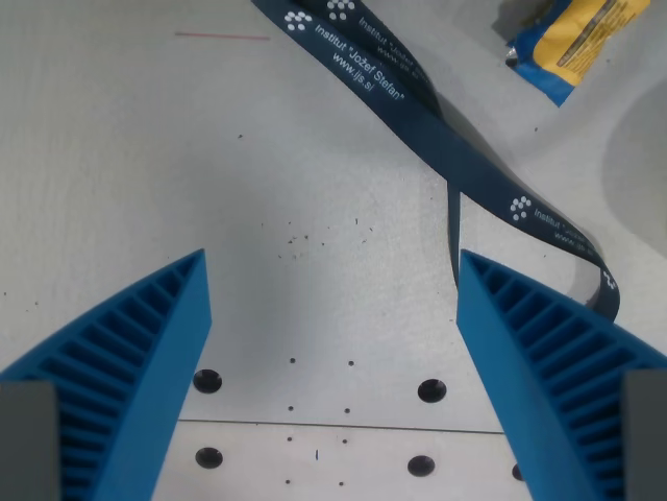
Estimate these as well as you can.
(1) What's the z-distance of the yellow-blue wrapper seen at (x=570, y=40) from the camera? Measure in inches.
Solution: 11.3 inches.
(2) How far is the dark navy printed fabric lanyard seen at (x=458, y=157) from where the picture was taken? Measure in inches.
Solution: 12.8 inches.
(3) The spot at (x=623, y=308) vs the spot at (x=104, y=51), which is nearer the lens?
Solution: The spot at (x=104, y=51).
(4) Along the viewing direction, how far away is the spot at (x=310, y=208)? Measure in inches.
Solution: 13.8 inches.
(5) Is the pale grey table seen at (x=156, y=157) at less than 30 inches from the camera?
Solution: Yes.
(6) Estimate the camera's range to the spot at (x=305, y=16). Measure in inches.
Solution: 11.9 inches.
